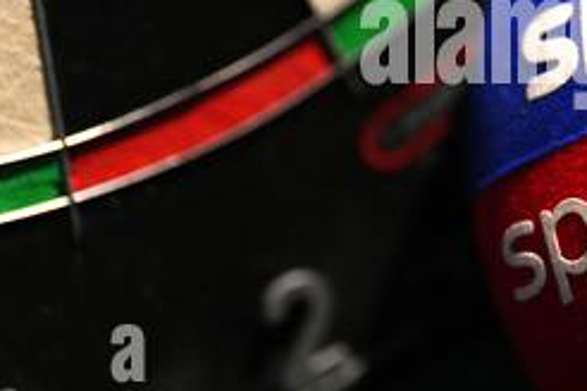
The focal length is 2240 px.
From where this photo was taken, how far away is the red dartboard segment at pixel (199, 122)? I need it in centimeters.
Depth: 39.2cm.
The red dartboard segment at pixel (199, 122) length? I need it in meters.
Around 0.050m long.
